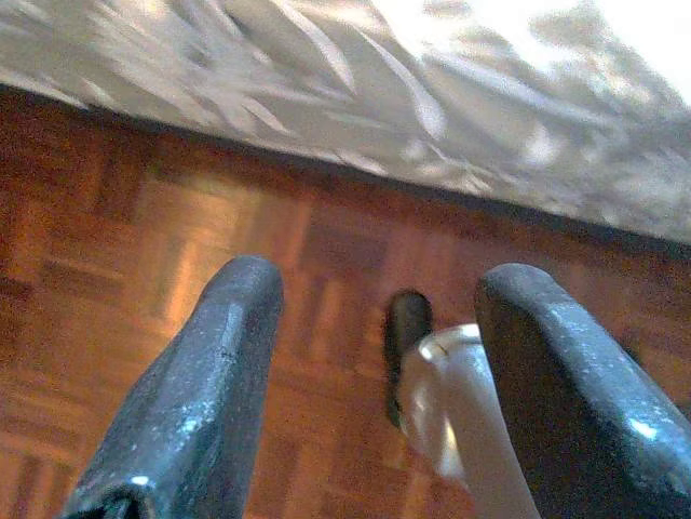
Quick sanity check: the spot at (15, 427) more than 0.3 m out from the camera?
yes
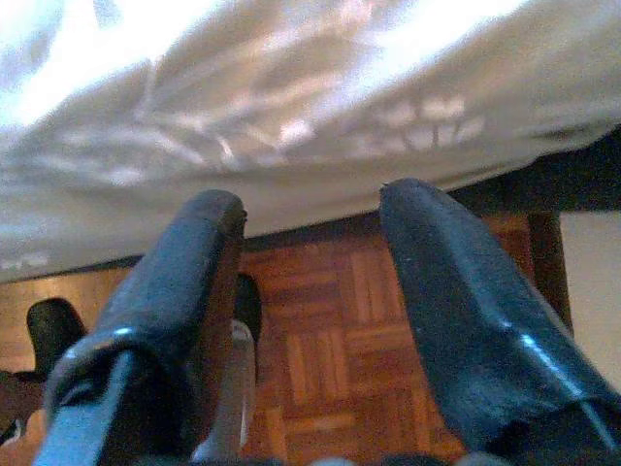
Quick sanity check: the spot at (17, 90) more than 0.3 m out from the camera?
no
